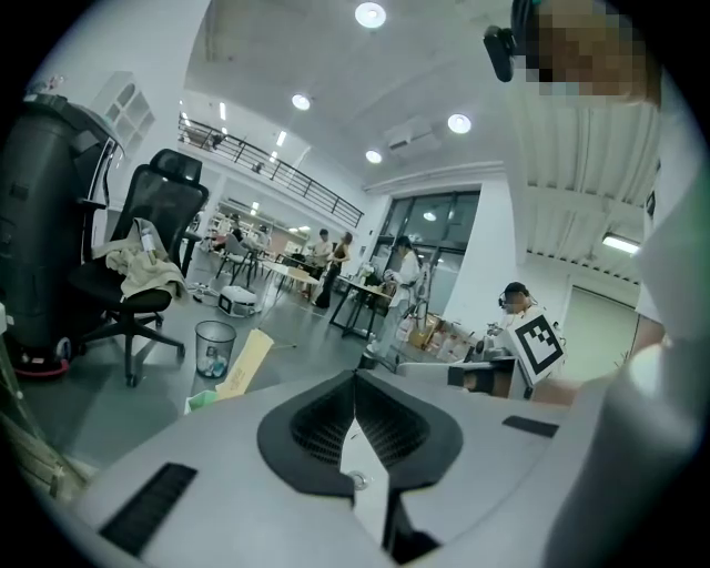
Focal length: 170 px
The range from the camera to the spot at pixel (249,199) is 478 centimeters.
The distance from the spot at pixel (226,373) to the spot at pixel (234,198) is 603 centimeters.
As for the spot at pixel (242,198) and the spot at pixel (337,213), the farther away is the spot at pixel (337,213).
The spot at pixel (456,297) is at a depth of 358 centimeters.
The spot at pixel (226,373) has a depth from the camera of 84 centimeters.
